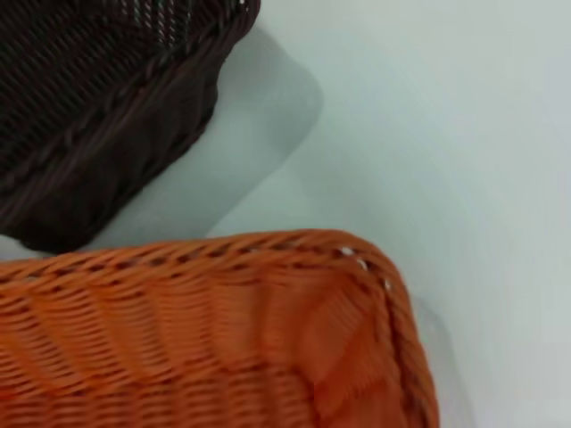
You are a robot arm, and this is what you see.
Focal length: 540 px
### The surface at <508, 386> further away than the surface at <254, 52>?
nope

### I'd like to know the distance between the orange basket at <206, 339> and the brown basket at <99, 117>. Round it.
11 centimeters

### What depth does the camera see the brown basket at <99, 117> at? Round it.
24 centimeters

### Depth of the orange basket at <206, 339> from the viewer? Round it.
26 centimeters

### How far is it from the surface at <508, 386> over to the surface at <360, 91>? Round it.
20 centimeters

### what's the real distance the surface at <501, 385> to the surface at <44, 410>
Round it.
22 centimeters

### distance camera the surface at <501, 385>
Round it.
28 centimeters

